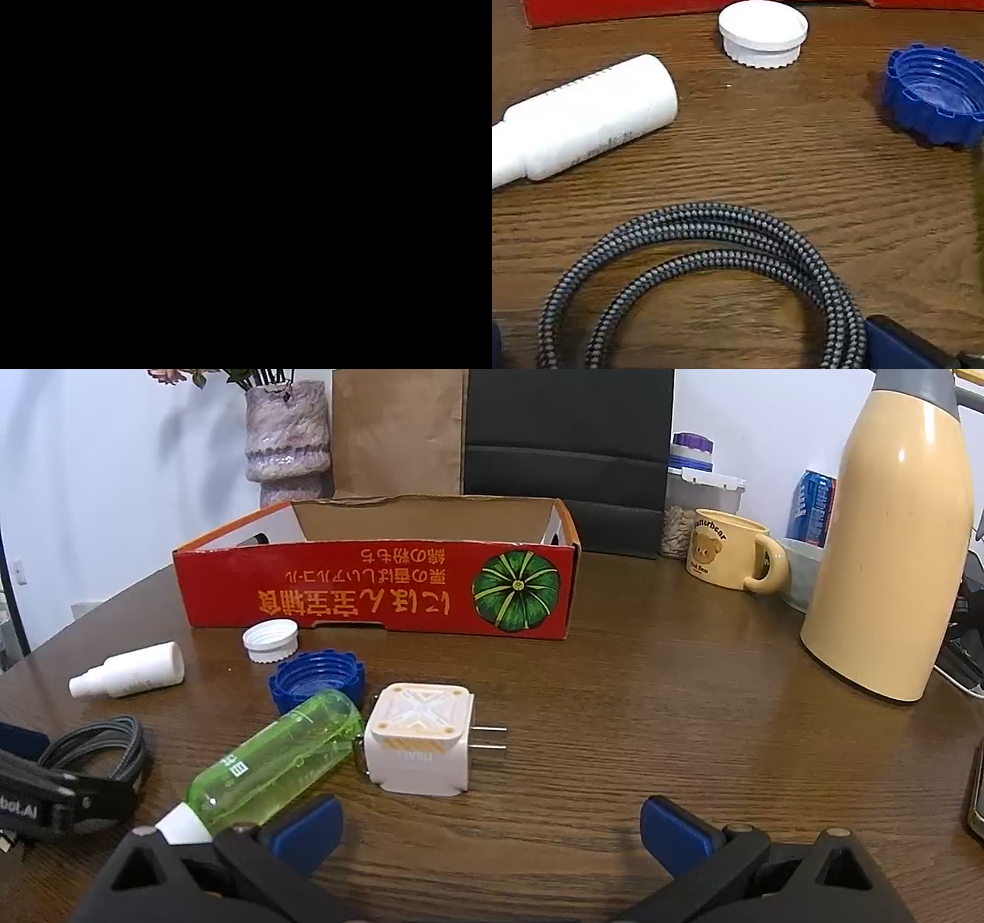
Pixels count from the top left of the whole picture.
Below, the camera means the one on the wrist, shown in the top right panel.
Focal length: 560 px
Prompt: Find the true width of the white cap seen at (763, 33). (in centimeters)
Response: Measured across, the white cap seen at (763, 33) comes to 3.9 cm.

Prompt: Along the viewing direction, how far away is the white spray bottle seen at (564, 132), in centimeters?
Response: The distance between the lens and the white spray bottle seen at (564, 132) is 18.6 cm.

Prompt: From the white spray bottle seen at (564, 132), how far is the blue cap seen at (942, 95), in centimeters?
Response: From the white spray bottle seen at (564, 132) to the blue cap seen at (942, 95) it is 15.3 cm.

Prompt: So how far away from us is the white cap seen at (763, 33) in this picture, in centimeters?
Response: The camera sees the white cap seen at (763, 33) at a depth of 24.1 cm.

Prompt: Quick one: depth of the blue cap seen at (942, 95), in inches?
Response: The distance between the lens and the blue cap seen at (942, 95) is 8.4 in.

